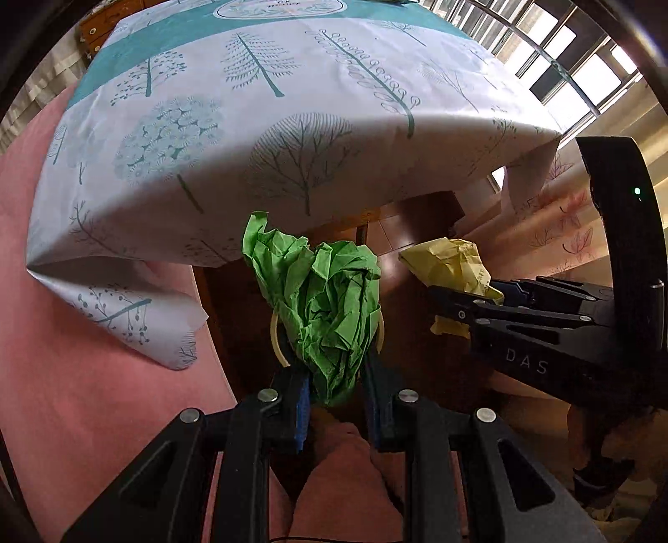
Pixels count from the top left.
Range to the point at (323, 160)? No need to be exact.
17 centimetres.
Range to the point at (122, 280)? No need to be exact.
20 centimetres.
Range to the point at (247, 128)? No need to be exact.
13 centimetres.
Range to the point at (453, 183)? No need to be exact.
30 centimetres.
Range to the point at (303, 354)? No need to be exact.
9 centimetres.
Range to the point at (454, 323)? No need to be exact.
15 centimetres.
